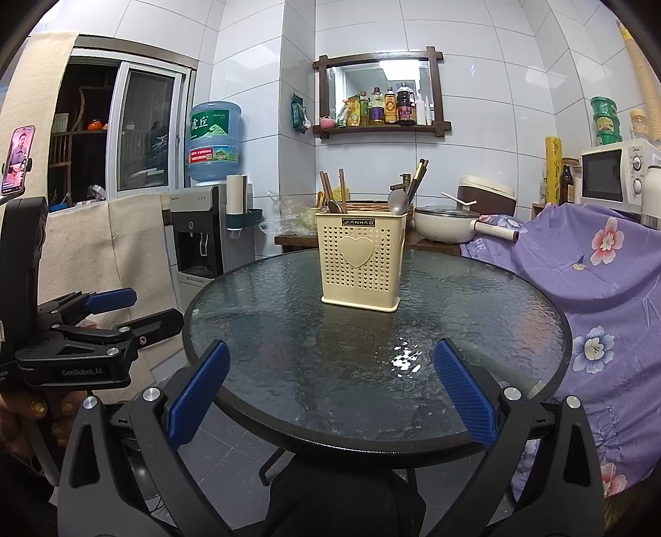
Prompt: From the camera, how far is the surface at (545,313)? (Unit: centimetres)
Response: Looks like 34.3 cm.

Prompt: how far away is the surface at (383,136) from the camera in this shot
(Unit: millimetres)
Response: Estimated at 1263 mm.

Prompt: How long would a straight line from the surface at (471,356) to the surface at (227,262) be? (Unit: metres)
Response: Best guess: 1.040 m.

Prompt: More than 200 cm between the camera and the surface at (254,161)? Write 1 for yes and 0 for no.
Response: 0

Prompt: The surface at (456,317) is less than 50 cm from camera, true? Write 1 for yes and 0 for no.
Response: 1

